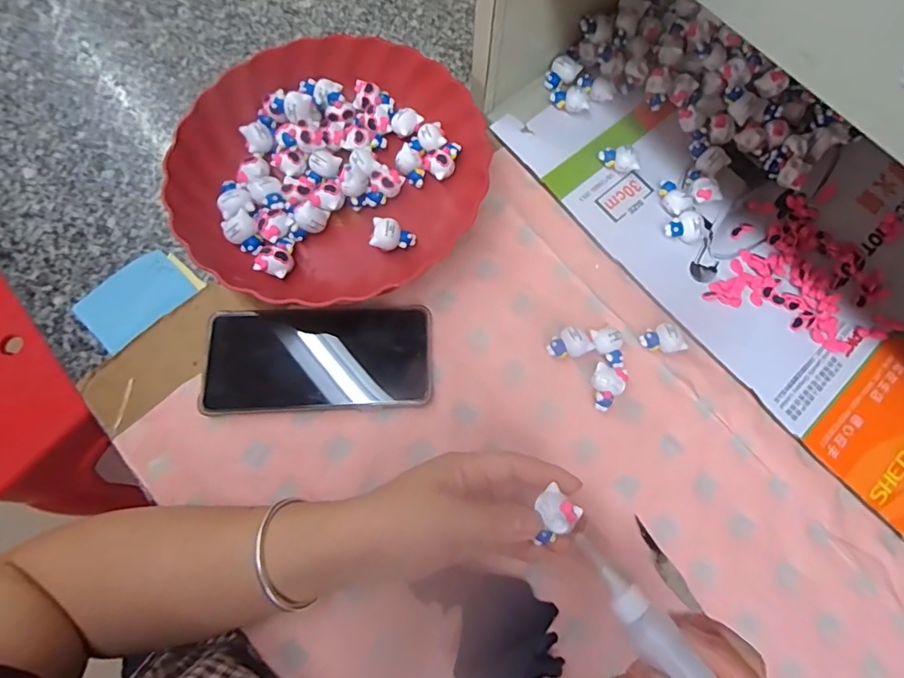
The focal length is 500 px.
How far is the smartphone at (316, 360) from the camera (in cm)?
38.7
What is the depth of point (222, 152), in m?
0.396
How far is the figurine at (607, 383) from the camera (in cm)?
39.3
